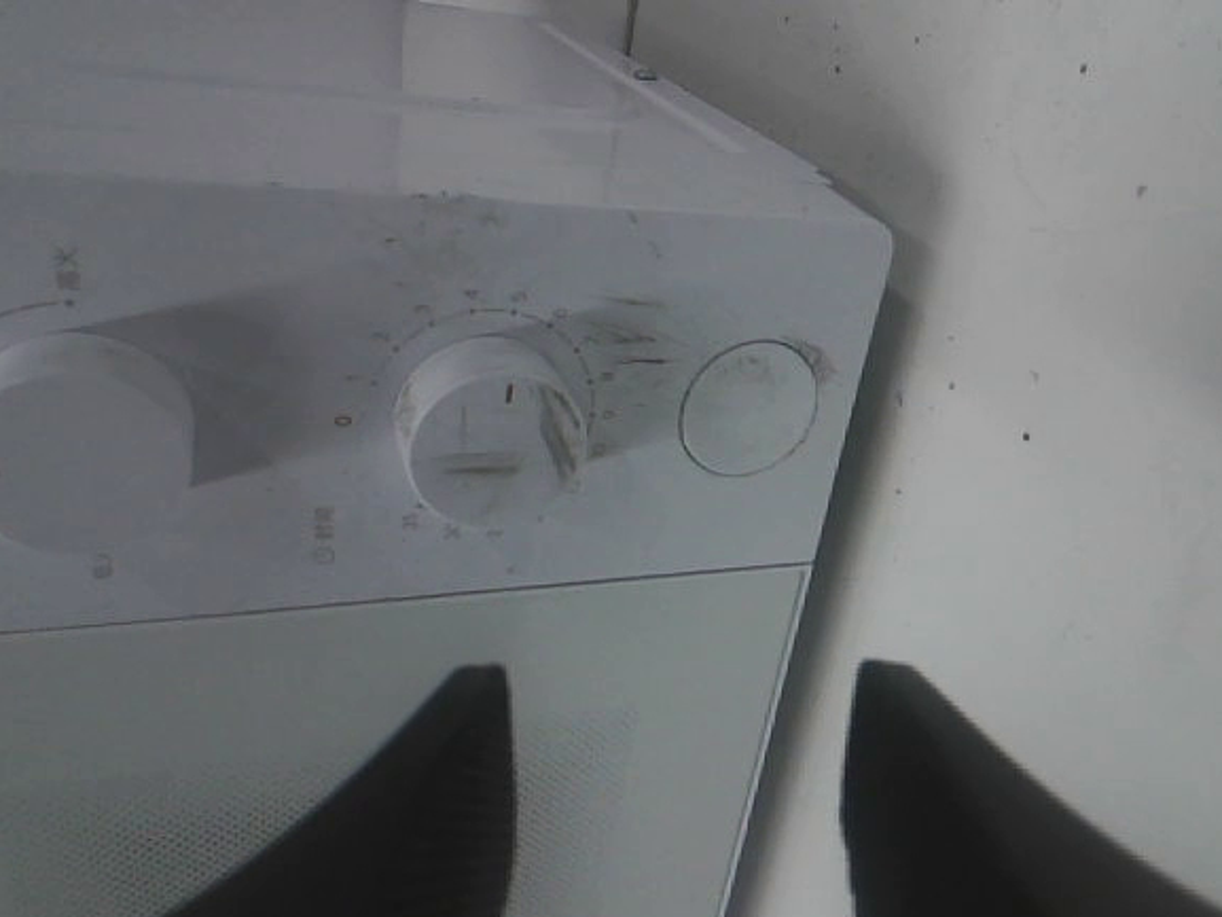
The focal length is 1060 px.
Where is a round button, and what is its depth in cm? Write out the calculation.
Pixel: (750, 403)
Endpoints: (683, 442), (814, 377)
Span in the image = √((814 − 683)² + (442 − 377)²) = 146 px
Physical span ≈ 3.5 cm
Distance = focal length × physical span / span in the image = 1060 × 3.5 / 146 = 25.4 cm
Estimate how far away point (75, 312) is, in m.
0.188
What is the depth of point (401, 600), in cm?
24.2
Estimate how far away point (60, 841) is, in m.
0.240
